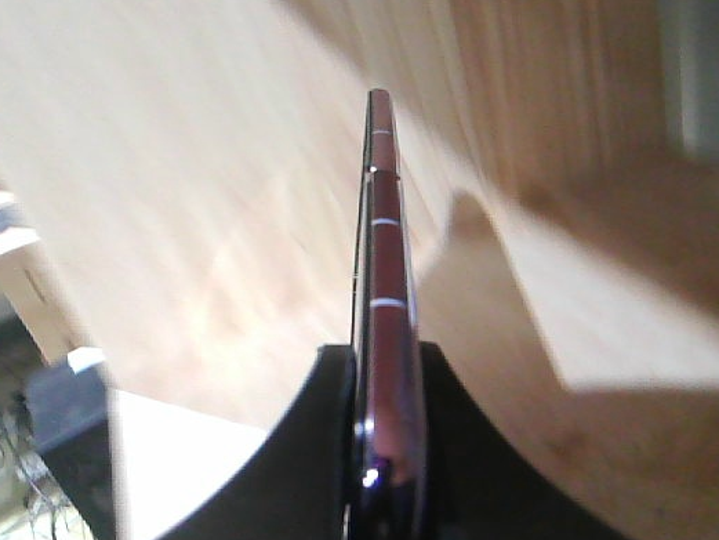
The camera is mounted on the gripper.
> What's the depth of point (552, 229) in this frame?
Roughly 31.7 cm.
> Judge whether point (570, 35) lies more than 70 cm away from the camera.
No.
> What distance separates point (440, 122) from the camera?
Roughly 29.2 cm.
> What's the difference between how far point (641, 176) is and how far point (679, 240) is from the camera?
Roughly 4.8 cm.
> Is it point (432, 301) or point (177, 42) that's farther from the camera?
Point (432, 301).
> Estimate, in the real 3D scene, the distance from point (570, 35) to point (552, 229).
Roughly 8.8 cm.
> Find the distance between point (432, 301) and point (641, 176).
Roughly 12.8 cm.
